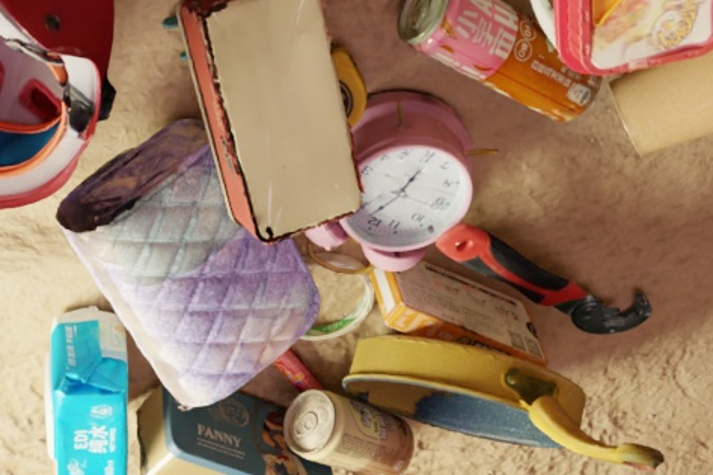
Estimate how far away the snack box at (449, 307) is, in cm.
111.1
